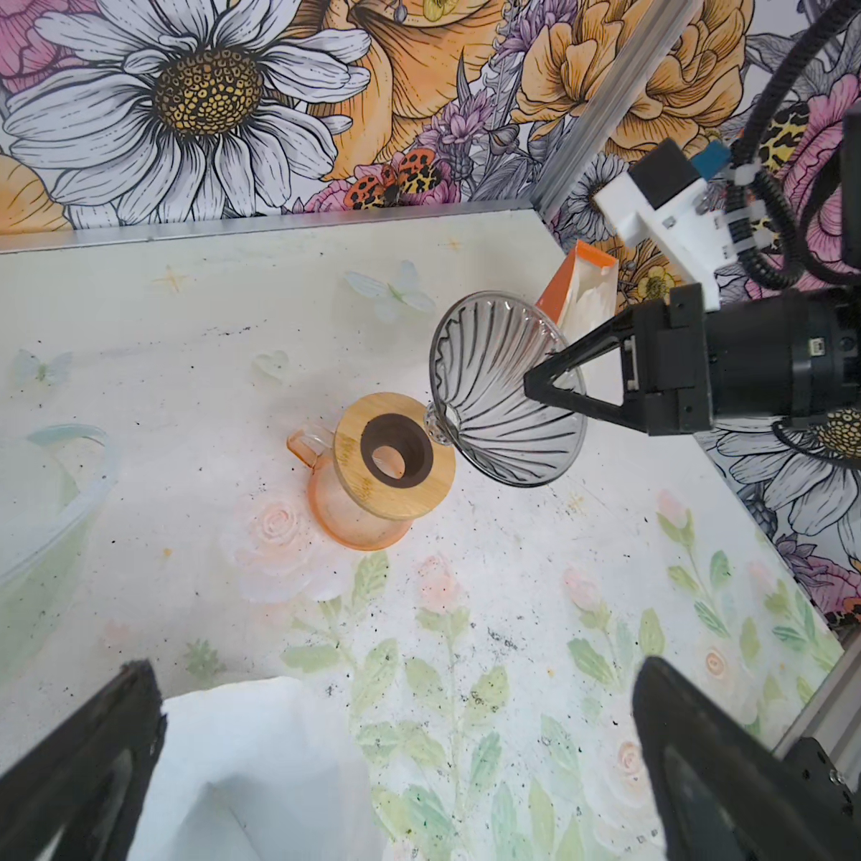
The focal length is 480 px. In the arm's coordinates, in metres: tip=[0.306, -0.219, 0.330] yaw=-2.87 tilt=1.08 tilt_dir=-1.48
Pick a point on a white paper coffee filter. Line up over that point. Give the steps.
White paper coffee filter: pixel (250, 768)
Going straight down, the gripper lands at: (289, 728)
Error right in the picture ≈ -0.010 m
Error up in the picture ≈ -0.014 m
Picture right, in the arm's axes = (cos(yaw), sin(yaw)) = (cos(-2.87), sin(-2.87)) = (-0.963, -0.268)
Picture up, in the arm's axes = (-sin(yaw), cos(yaw)) = (0.268, -0.963)
Move = error right × picture right + error up × picture up = -0.010 × (-0.963, -0.268) + (-0.014) × (0.268, -0.963) = (0.006, 0.016) m
Target = tip + move = (0.306, -0.219) + (0.006, 0.016) = (0.312, -0.203) m
Distance to move = √(0.006² + 0.016²) = 0.017 m
Already lined up (within 0.02 m)? 0.017 < 0.02, so yes
